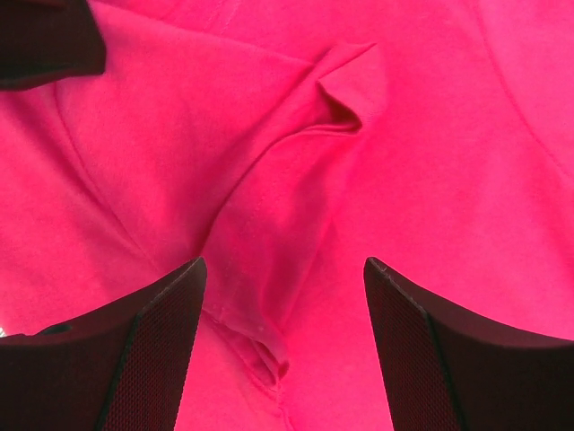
### What's the depth to the fabric @ <283, 141>, in cm? Digits only.
16.2

